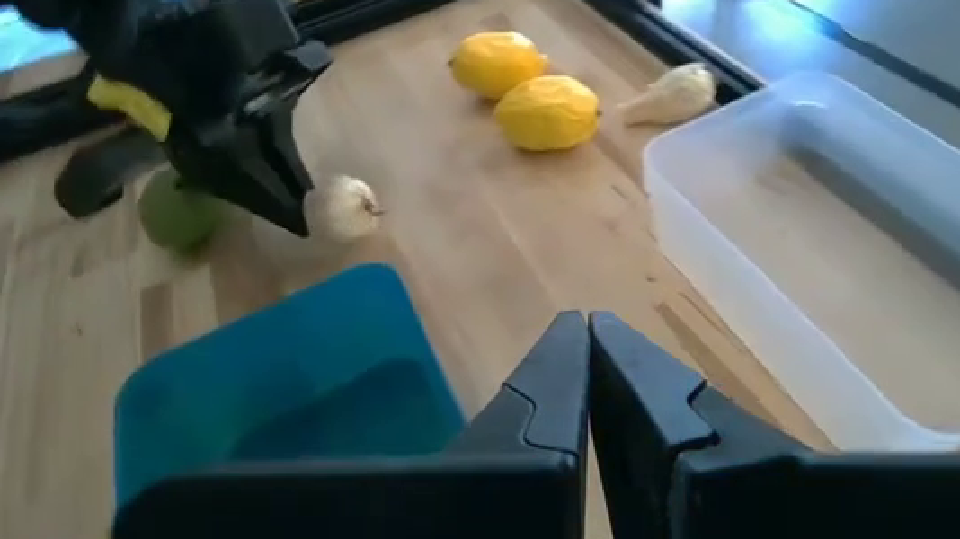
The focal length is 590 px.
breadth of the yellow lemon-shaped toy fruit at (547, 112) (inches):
1.9
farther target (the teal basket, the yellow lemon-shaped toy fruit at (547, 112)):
yellow lemon-shaped toy fruit
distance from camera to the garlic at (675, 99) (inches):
15.5
